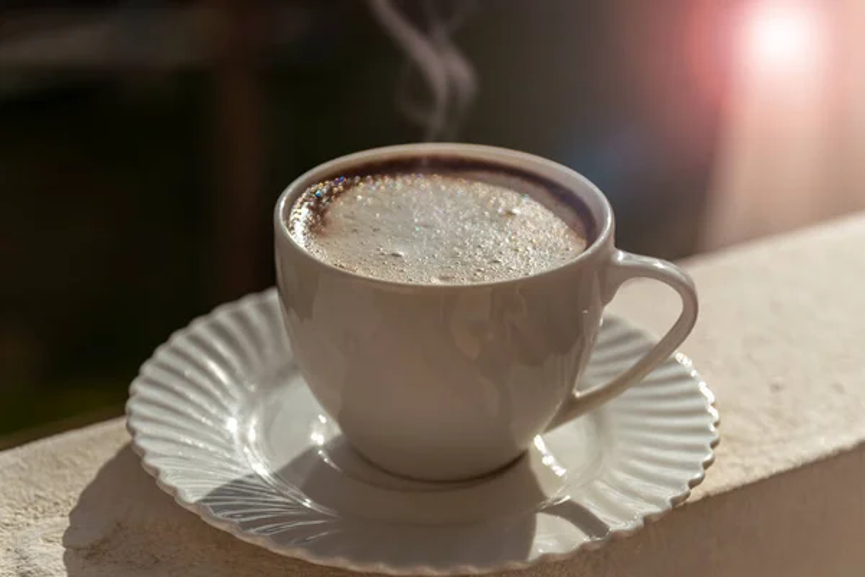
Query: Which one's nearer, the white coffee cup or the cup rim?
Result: white coffee cup
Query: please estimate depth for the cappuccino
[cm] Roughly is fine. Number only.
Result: 40
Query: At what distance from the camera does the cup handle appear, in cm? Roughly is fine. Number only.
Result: 39
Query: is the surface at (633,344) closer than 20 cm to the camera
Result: Nope.
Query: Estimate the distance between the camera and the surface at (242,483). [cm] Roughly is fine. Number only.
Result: 38
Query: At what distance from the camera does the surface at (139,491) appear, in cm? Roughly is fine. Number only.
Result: 40
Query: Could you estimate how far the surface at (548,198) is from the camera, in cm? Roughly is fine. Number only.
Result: 42
